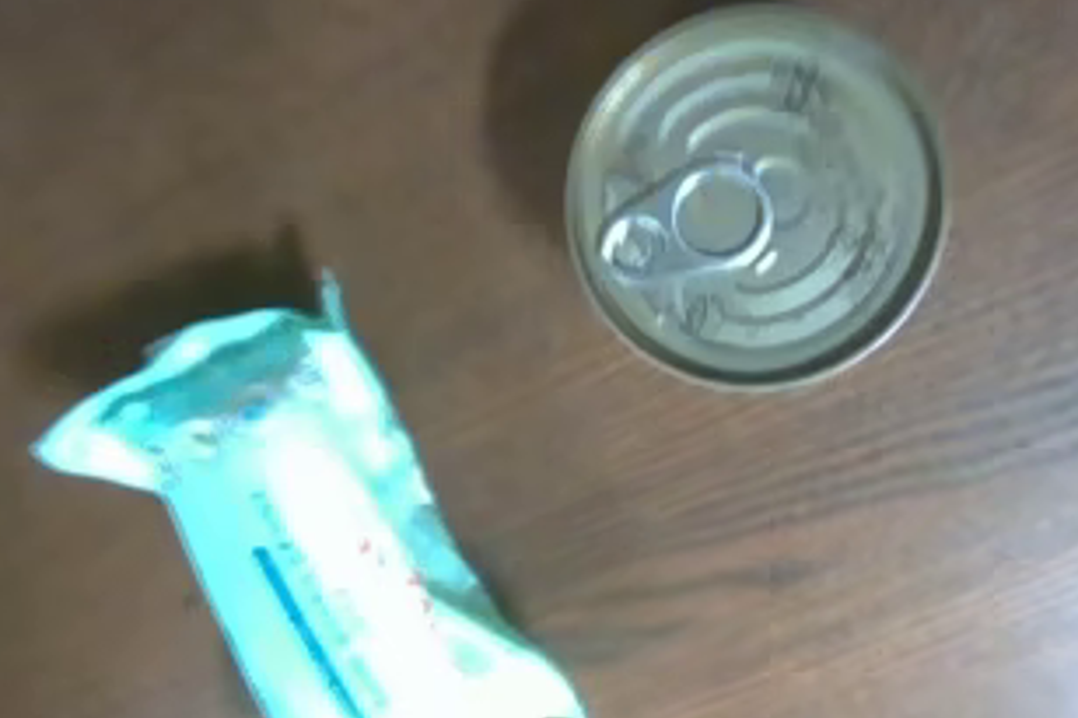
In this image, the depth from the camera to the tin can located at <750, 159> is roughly 23 cm.
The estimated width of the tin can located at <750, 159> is 7 cm.
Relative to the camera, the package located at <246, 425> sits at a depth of 25 cm.
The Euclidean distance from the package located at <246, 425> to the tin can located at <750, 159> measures 12 cm.
